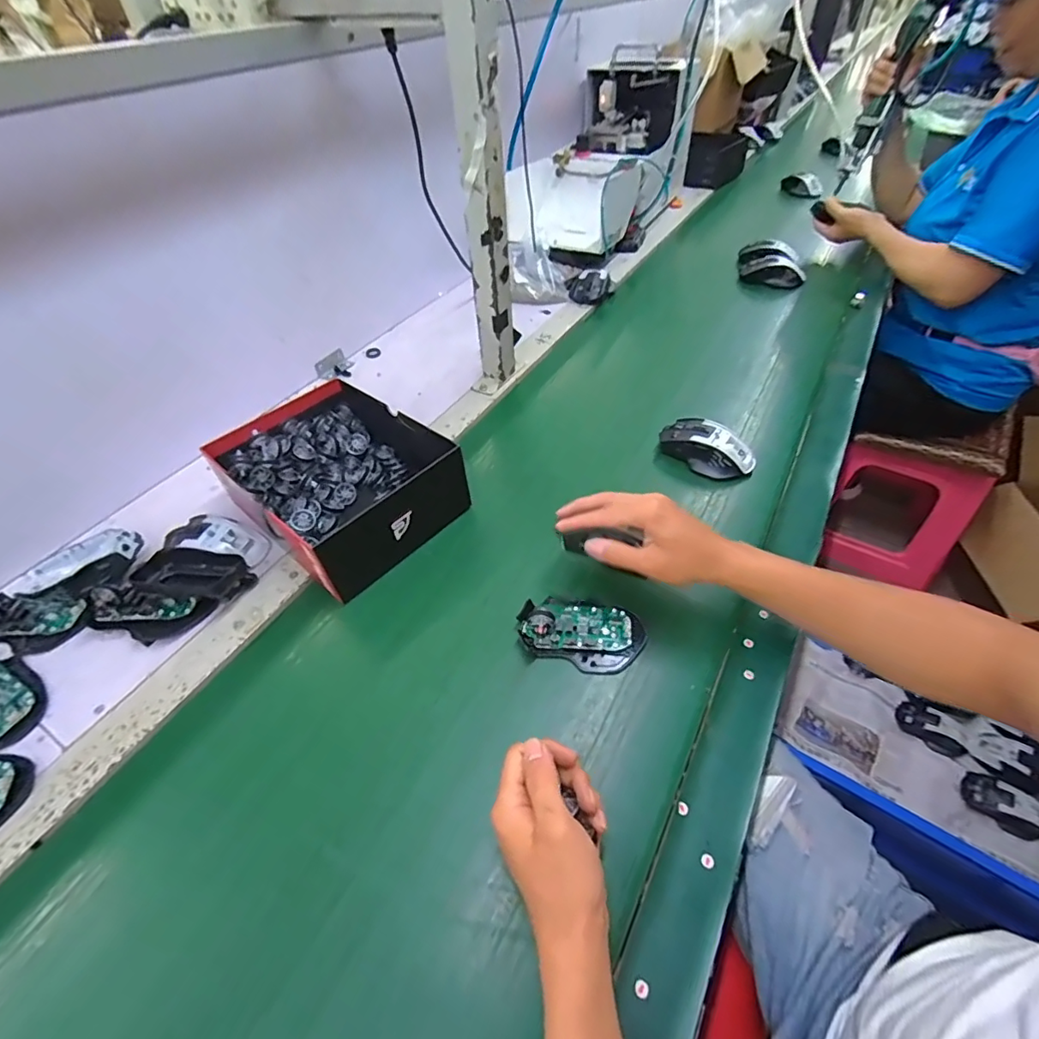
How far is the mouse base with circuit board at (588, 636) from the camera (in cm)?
47.7
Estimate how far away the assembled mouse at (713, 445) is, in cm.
63.4
